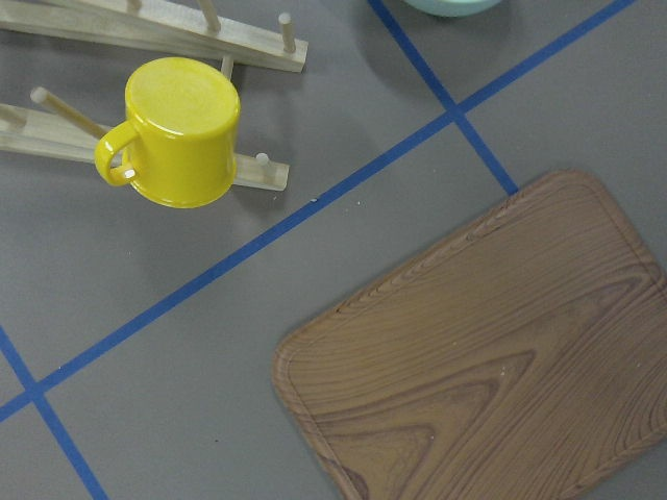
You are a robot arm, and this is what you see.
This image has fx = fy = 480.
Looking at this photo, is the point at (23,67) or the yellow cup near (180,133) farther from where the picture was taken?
The point at (23,67)
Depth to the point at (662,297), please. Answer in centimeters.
36.5 centimeters
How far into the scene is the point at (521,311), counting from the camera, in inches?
14.3 inches
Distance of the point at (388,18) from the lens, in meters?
0.396 meters
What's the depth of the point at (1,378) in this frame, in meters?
0.368 meters
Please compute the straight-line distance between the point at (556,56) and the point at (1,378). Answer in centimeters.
50.7 centimeters
